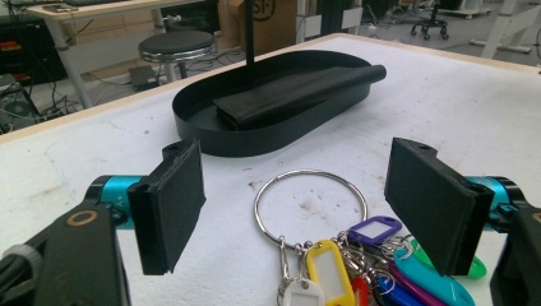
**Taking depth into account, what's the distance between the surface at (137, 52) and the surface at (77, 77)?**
0.38 metres

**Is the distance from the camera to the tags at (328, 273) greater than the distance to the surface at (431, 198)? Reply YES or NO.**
YES

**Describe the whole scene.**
A gripper with two black pads faces a white tabletop, where a large metal ring holds a bunch of colourful key tags. Behind it is a black oval tray with a long, flat black object lying in it. The background shows a cluttered workroom with a round stool, other tables and a cardboard box.

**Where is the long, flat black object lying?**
In the black oval tray

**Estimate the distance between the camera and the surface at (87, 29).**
1.68 metres

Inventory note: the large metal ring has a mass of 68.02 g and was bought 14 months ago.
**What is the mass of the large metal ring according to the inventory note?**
68.02 g

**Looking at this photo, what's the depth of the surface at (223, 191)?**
0.24 metres

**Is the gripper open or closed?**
The gripper is open, with a wide gap between its two black pads.

